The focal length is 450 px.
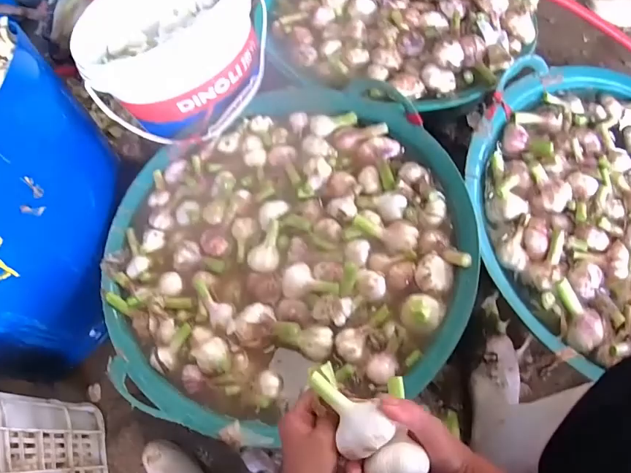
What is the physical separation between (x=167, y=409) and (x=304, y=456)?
28.8cm

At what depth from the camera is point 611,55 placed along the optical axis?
34.10 inches

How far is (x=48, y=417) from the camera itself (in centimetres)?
58.6

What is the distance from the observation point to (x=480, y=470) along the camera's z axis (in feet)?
1.05

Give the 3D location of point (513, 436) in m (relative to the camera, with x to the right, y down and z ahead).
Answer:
(0.230, 0.214, 0.437)

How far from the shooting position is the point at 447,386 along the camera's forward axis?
0.65 meters

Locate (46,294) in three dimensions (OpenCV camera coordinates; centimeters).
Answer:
(-42.2, 7.9, 61.5)

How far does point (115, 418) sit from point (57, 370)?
164 mm

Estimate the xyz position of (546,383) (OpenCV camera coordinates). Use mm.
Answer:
(375, 217, 624)

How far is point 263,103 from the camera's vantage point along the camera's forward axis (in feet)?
2.42

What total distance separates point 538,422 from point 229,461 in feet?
1.61

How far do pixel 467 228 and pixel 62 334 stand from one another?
67.0 cm

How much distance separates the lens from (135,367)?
0.57m

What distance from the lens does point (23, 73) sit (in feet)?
1.78

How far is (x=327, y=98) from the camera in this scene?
69.4 centimetres

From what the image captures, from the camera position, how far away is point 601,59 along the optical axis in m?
0.85
